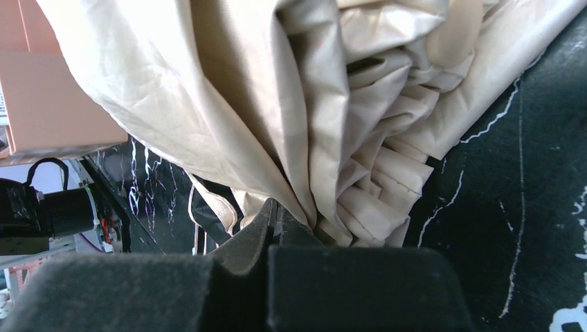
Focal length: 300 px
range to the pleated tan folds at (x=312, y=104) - 9 cm
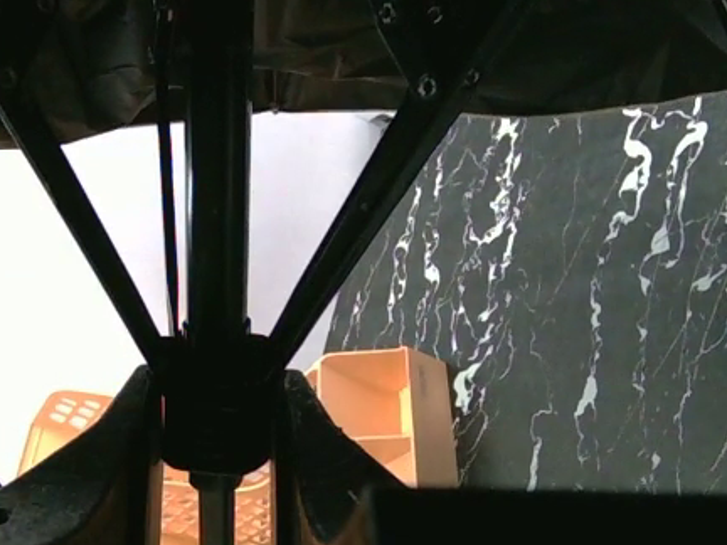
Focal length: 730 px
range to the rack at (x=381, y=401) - 62 cm
